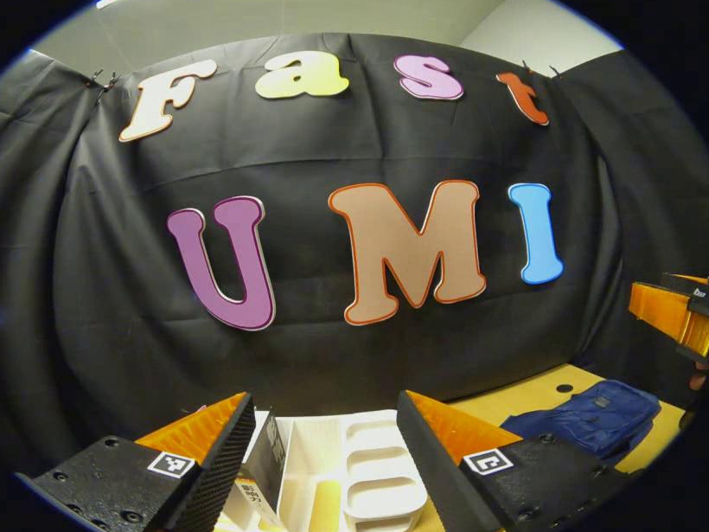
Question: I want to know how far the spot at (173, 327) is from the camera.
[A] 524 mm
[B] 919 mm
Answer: A

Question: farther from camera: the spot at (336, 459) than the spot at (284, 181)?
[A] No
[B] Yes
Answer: A

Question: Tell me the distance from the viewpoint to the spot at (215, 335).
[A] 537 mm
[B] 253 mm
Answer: A

